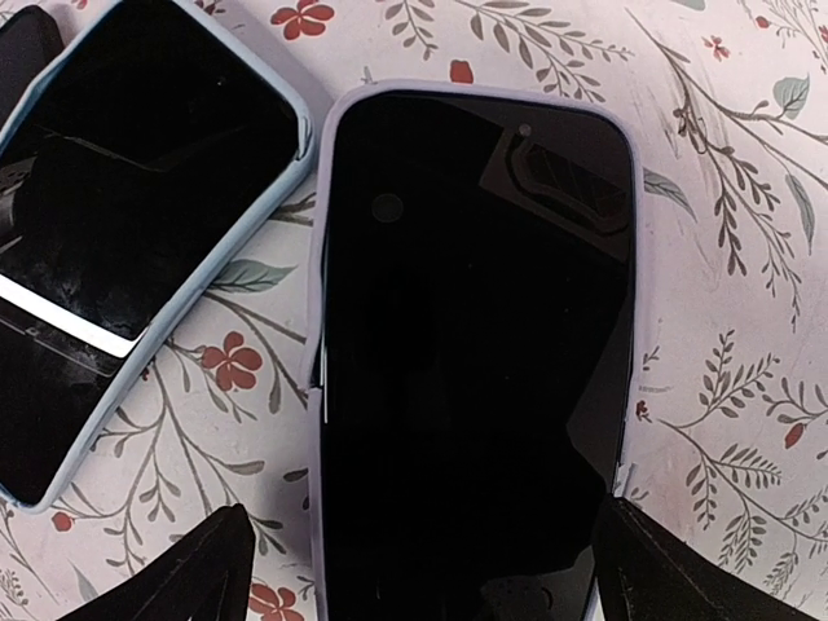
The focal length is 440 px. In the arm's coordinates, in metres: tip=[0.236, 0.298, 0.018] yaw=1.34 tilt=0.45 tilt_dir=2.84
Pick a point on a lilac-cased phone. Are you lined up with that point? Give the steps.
Lilac-cased phone: at (472, 349)
Going straight down, the gripper lands at: (421, 522)
Error right in the picture ~ 0.012 m
Error up in the picture ~ 0.043 m
Picture right, in the arm's axes = (cos(yaw), sin(yaw)) = (cos(1.34), sin(1.34)) = (0.229, 0.973)
Picture up, in the arm's axes = (-sin(yaw), cos(yaw)) = (-0.973, 0.229)
Move = error right * picture right + error up * picture up = 0.012 * (0.229, 0.973) + 0.043 * (-0.973, 0.229) = (-0.039, 0.022) m
Target = tip + move = (0.236, 0.298) + (-0.039, 0.022) = (0.197, 0.320) m
Length of the move = sqrt((-0.039)**2 + 0.022**2) = 0.045 m
Lined up (within 0.02 m)? 0.045 >= 0.02, so no
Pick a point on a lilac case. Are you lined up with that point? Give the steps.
Lilac case: at (315, 298)
Going straight down, the gripper lands at: (421, 522)
Error right in the picture ~ -0.023 m
Error up in the picture ~ 0.055 m
Picture right, in the arm's axes = (cos(yaw), sin(yaw)) = (cos(1.34), sin(1.34)) = (0.229, 0.973)
Picture up, in the arm's axes = (-sin(yaw), cos(yaw)) = (-0.973, 0.229)
Move = error right * picture right + error up * picture up = -0.023 * (0.229, 0.973) + 0.055 * (-0.973, 0.229) = (-0.059, -0.010) m
Target = tip + move = (0.236, 0.298) + (-0.059, -0.010) = (0.177, 0.288) m
Length of the move = sqrt((-0.059)**2 + (-0.010)**2) = 0.060 m
Lined up (within 0.02 m)? 0.060 >= 0.02, so no
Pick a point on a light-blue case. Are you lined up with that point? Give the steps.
Light-blue case: at (194, 278)
Going straight down, the gripper lands at: (421, 522)
Error right in the picture ~ -0.049 m
Error up in the picture ~ 0.060 m
Picture right, in the arm's axes = (cos(yaw), sin(yaw)) = (cos(1.34), sin(1.34)) = (0.229, 0.973)
Picture up, in the arm's axes = (-sin(yaw), cos(yaw)) = (-0.973, 0.229)
Move = error right * picture right + error up * picture up = -0.049 * (0.229, 0.973) + 0.060 * (-0.973, 0.229) = (-0.070, -0.034) m
Target = tip + move = (0.236, 0.298) + (-0.070, -0.034) = (0.166, 0.264) m
Length of the move = sqrt((-0.070)**2 + (-0.034)**2) = 0.078 m
Lined up (within 0.02 m)? 0.078 >= 0.02, so no
